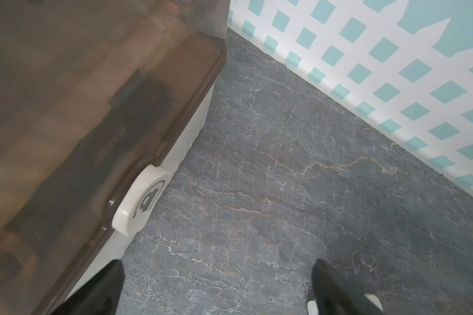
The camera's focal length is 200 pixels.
Operator: Current distance from fingertips to the brown lid (cm)? Tell me briefly.
Robot: I estimate 10.5 cm.
